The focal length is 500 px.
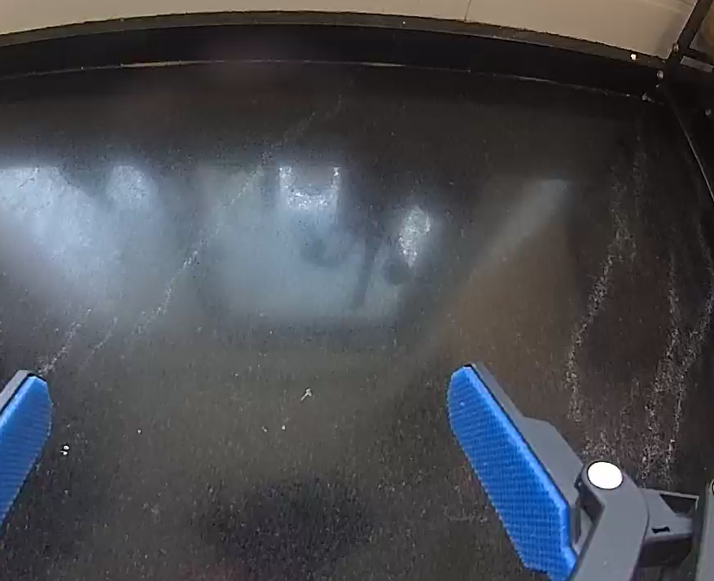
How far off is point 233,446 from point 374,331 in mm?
106

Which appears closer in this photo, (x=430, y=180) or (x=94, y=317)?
(x=94, y=317)

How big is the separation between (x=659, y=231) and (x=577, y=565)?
38.2cm

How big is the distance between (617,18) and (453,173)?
9.16 inches

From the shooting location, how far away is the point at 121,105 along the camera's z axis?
0.351 metres

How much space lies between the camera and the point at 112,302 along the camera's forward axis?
11.24 inches

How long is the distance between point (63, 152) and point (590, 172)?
1.392ft

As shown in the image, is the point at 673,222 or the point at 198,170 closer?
the point at 198,170

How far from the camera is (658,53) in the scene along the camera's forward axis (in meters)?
0.395

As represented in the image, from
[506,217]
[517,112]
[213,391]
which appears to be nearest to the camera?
[213,391]

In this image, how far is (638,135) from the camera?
40.5 centimetres

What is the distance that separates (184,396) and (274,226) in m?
0.123

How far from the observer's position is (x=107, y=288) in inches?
11.39

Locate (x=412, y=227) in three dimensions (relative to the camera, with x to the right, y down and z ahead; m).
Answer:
(0.038, -0.041, 0.334)

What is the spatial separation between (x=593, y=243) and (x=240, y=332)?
261 mm

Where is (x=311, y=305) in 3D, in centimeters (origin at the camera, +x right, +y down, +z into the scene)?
(-2.7, 0.9, 30.3)

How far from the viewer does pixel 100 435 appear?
0.252 meters

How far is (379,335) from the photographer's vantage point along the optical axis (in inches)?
11.83

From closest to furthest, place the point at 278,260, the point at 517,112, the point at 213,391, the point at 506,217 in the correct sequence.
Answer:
1. the point at 213,391
2. the point at 278,260
3. the point at 506,217
4. the point at 517,112

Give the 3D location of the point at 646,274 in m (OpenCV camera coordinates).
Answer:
(0.227, -0.006, 0.343)

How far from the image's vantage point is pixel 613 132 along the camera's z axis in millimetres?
401

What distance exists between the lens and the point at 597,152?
38.6 cm

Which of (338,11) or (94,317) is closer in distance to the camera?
(94,317)
